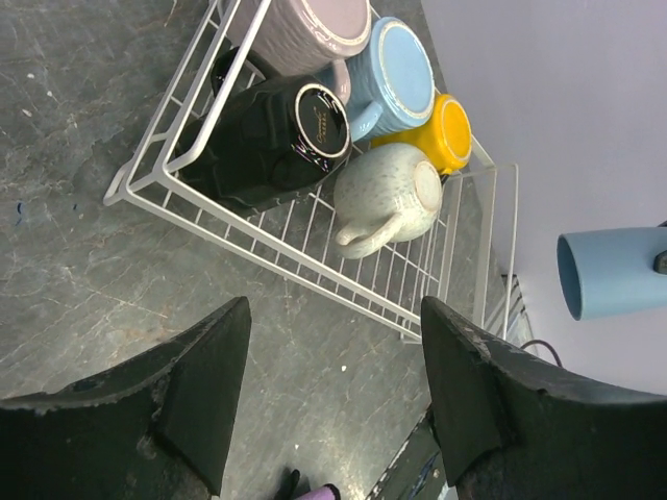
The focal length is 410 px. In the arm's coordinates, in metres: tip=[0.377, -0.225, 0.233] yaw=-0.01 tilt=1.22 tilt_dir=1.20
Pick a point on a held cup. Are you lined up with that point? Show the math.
Held cup: pixel (615, 273)
Going straight down, the gripper lands at: (128, 317)
Error right in the image ≈ 0.271 m
Error up in the image ≈ 0.032 m
Image right, in the arm's axes = (cos(yaw), sin(yaw)) = (cos(-0.01), sin(-0.01)) = (1.000, -0.010)
Image up, in the arm's axes = (-sin(yaw), cos(yaw)) = (0.010, 1.000)
Move = error right × image right + error up × image up = 0.271 × (1.000, -0.010) + 0.032 × (0.010, 1.000) = (0.271, 0.029) m
New position = tip + move = (0.377, -0.225) + (0.271, 0.029) = (0.648, -0.196) m
Distance to move = √(0.271² + 0.029²) = 0.273 m
Lined up (within 0.02 m)? 0.273 ≥ 0.02, so no
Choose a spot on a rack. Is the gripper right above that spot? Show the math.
Rack: pixel (314, 245)
Going straight down, the gripper lands at: (128, 317)
Error right in the image ≈ 0.186 m
Error up in the image ≈ 0.082 m
Image right, in the arm's axes = (cos(yaw), sin(yaw)) = (cos(-0.01), sin(-0.01)) = (1.000, -0.010)
Image up, in the arm's axes = (-sin(yaw), cos(yaw)) = (0.010, 1.000)
Move = error right × image right + error up × image up = 0.186 × (1.000, -0.010) + 0.082 × (0.010, 1.000) = (0.187, 0.080) m
New position = tip + move = (0.377, -0.225) + (0.187, 0.080) = (0.564, -0.145) m
Distance to move = √(0.187² + 0.080²) = 0.203 m
Lined up (within 0.02 m)? 0.203 ≥ 0.02, so no
